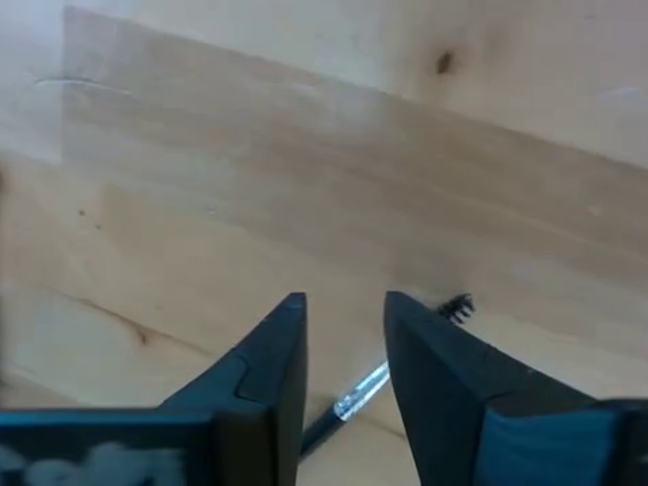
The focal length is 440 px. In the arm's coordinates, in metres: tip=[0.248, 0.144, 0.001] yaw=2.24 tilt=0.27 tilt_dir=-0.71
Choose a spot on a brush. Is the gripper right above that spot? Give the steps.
Brush: pixel (348, 401)
Spot straight below the gripper: (360, 297)
Gap right in the picture ≈ -0.002 m
Gap up in the picture ≈ -0.036 m
Picture right, in the arm's axes = (cos(yaw), sin(yaw)) = (cos(2.24), sin(2.24)) = (-0.620, 0.784)
Picture up, in the arm's axes = (-sin(yaw), cos(yaw)) = (-0.784, -0.620)
Move = gap right × picture right + gap up × picture up = -0.002 × (-0.620, 0.784) + (-0.036) × (-0.784, -0.620) = (0.029, 0.021) m
Goal = tip + move = (0.248, 0.144) + (0.029, 0.021) = (0.277, 0.165) m
Distance to move = √(0.029² + 0.021²) = 0.036 m
Lined up (within 0.02 m)? 0.036 ≥ 0.02, so no
